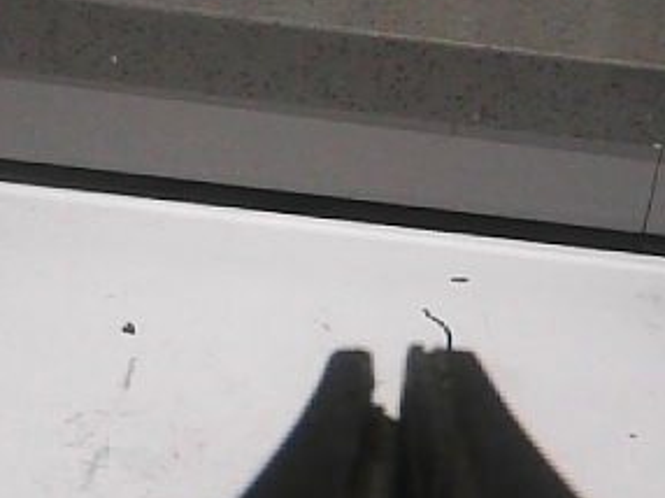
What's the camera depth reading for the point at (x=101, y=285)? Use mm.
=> approximately 486 millimeters
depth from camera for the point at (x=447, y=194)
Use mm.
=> approximately 548 millimeters
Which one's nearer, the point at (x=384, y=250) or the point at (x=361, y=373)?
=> the point at (x=361, y=373)
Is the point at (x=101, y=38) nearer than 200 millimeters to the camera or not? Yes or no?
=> no
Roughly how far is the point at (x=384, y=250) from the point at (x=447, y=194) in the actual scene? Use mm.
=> approximately 45 millimeters
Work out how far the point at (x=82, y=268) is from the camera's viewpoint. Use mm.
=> approximately 496 millimeters
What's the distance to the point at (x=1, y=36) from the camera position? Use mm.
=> approximately 529 millimeters
